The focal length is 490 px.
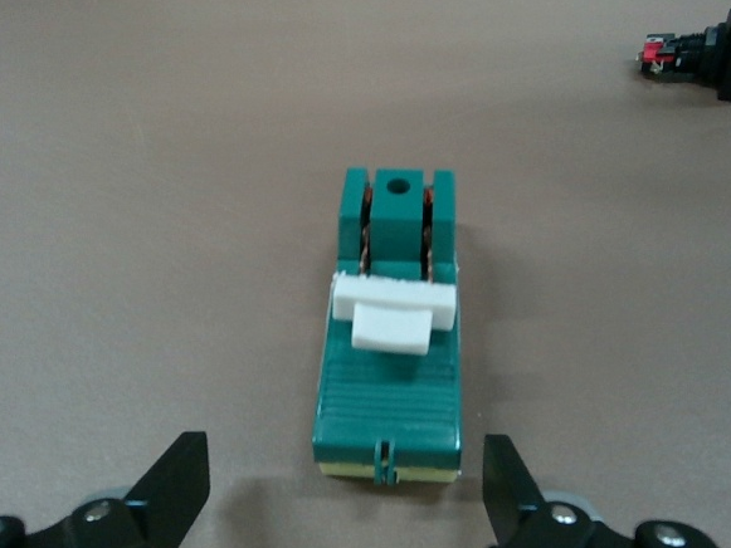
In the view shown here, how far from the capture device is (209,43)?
1.190 feet

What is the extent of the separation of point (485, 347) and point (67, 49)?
377 mm

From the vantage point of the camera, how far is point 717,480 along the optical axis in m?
0.153

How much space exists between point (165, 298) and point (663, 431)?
0.659 feet

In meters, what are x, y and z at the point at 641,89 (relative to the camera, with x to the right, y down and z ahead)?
(0.171, -0.115, 0.298)

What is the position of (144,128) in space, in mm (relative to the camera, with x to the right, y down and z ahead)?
(-133, -88, 296)

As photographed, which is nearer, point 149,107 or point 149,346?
point 149,346

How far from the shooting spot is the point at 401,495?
0.512 ft

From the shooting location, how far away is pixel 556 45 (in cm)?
33.8

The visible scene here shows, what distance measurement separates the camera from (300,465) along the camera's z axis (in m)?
0.164

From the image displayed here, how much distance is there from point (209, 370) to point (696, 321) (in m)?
0.195

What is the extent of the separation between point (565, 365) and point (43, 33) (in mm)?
446

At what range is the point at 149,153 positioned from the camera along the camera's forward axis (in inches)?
11.04

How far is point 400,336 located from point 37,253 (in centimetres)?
19.3

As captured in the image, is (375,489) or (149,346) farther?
(149,346)

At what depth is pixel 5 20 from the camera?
40.5 centimetres

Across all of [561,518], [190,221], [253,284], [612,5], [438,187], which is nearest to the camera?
[561,518]

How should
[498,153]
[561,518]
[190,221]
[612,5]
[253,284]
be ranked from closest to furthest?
[561,518] < [253,284] < [190,221] < [498,153] < [612,5]

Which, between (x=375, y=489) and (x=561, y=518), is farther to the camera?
(x=375, y=489)

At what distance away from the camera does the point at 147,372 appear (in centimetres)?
19.0

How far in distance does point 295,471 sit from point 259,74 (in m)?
0.266

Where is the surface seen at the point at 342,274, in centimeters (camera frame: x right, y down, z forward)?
(-0.7, 0.0, 15.6)

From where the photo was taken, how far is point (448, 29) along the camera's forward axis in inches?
14.21
